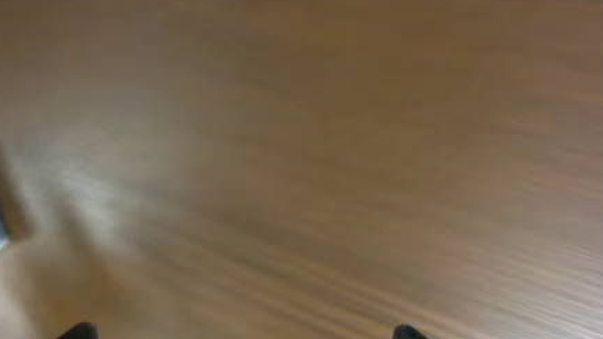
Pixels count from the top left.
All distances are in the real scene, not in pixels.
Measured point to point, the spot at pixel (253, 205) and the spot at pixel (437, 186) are 87 mm apart.
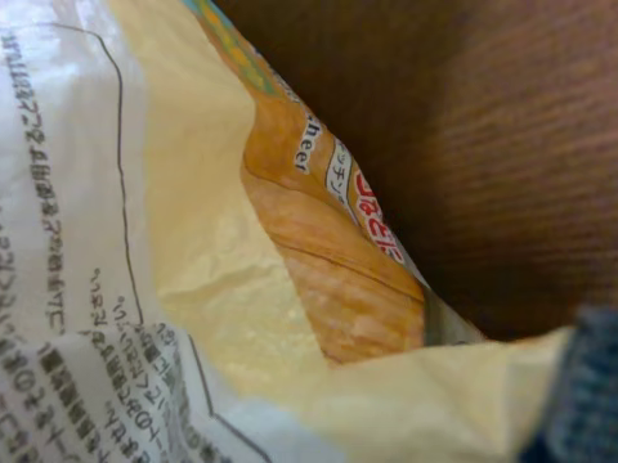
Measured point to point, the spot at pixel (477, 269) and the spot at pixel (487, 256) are 4 mm apart.
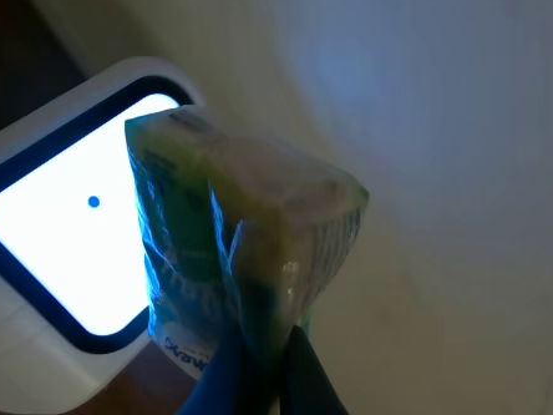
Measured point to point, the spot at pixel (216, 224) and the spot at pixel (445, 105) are 124 mm apart.
